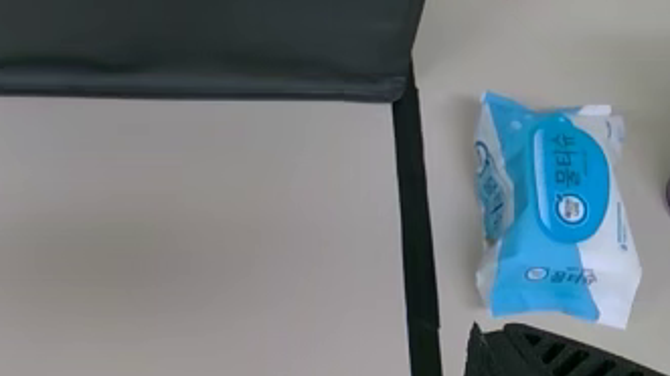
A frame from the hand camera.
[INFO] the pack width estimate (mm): 79
